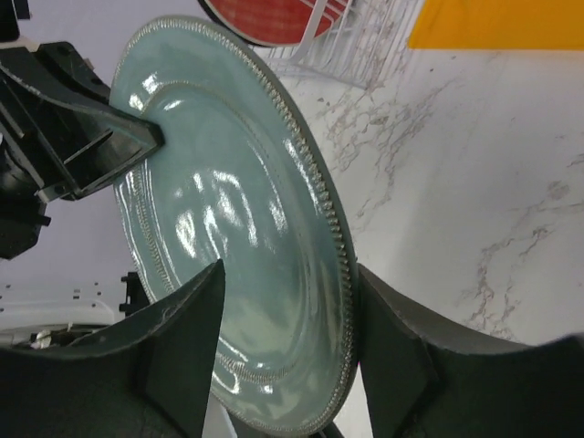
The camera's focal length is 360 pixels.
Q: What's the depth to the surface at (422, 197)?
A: Around 32.8 cm
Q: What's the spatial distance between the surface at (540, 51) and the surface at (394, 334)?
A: Around 29.0 cm
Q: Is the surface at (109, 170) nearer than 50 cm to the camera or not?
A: Yes
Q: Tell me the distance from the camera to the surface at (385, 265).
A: Around 34.7 cm
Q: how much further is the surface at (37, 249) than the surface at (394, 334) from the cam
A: Around 68.1 cm
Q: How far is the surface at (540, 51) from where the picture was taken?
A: Around 26.6 cm
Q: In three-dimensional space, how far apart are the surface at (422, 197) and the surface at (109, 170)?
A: Around 25.9 cm
